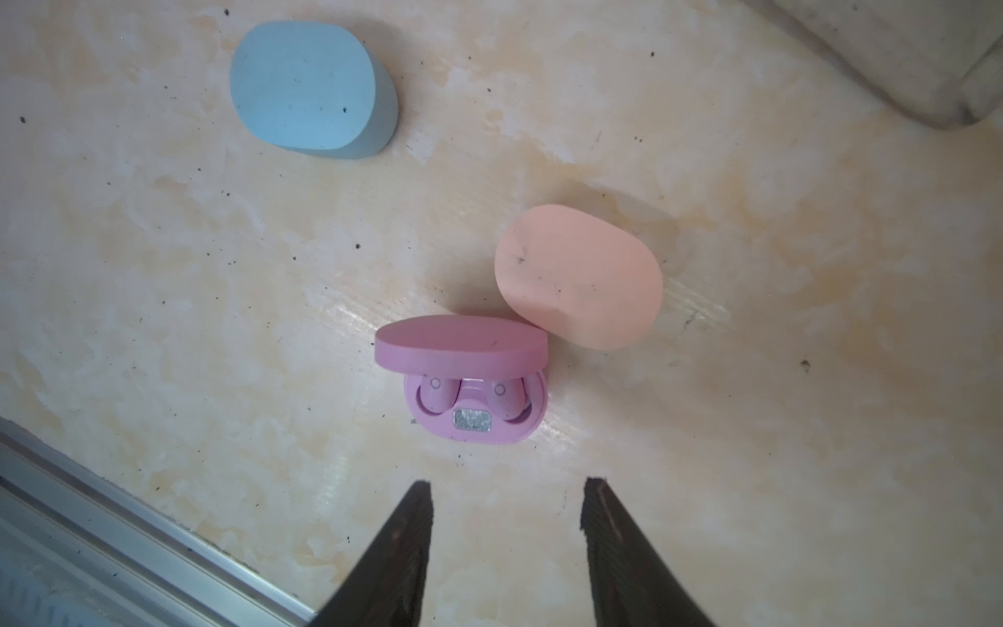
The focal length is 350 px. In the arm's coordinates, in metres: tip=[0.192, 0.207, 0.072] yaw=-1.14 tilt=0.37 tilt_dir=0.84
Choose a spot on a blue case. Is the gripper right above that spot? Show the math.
Blue case: at (312, 89)
Going straight down, the gripper lands at: (523, 424)
Error right in the image ~ -0.077 m
Error up in the image ~ 0.117 m
Image right, in the arm's axes = (cos(yaw), sin(yaw)) = (cos(-1.14), sin(-1.14)) = (0.418, -0.909)
Image up, in the arm's axes = (-sin(yaw), cos(yaw)) = (0.909, 0.418)
Move = error right * image right + error up * image up = -0.077 * (0.418, -0.909) + 0.117 * (0.909, 0.418) = (0.074, 0.119) m
New position = tip + move = (0.192, 0.207) + (0.074, 0.119) = (0.266, 0.326) m
Length of the move = sqrt(0.074**2 + 0.119**2) = 0.140 m
Lined up (within 0.02 m)? 0.140 >= 0.02, so no
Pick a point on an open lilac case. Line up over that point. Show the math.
Open lilac case: at (489, 437)
Going straight down, the gripper lands at: (523, 424)
Error right in the image ~ -0.014 m
Error up in the image ~ -0.007 m
Image right, in the arm's axes = (cos(yaw), sin(yaw)) = (cos(-1.14), sin(-1.14)) = (0.418, -0.909)
Image up, in the arm's axes = (-sin(yaw), cos(yaw)) = (0.909, 0.418)
Move = error right * image right + error up * image up = -0.014 * (0.418, -0.909) + (-0.007) * (0.909, 0.418) = (-0.012, 0.010) m
New position = tip + move = (0.192, 0.207) + (-0.012, 0.010) = (0.180, 0.217) m
Length of the move = sqrt((-0.012)**2 + 0.010**2) = 0.016 m
Already lined up (within 0.02 m)? 0.016 < 0.02, so yes
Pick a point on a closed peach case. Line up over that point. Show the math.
Closed peach case: at (578, 277)
Going straight down, the gripper lands at: (523, 424)
Error right in the image ~ 0.019 m
Error up in the image ~ 0.055 m
Image right, in the arm's axes = (cos(yaw), sin(yaw)) = (cos(-1.14), sin(-1.14)) = (0.418, -0.909)
Image up, in the arm's axes = (-sin(yaw), cos(yaw)) = (0.909, 0.418)
Move = error right * image right + error up * image up = 0.019 * (0.418, -0.909) + 0.055 * (0.909, 0.418) = (0.058, 0.006) m
New position = tip + move = (0.192, 0.207) + (0.058, 0.006) = (0.250, 0.213) m
Length of the move = sqrt(0.058**2 + 0.006**2) = 0.058 m
Already lined up (within 0.02 m)? 0.058 >= 0.02, so no
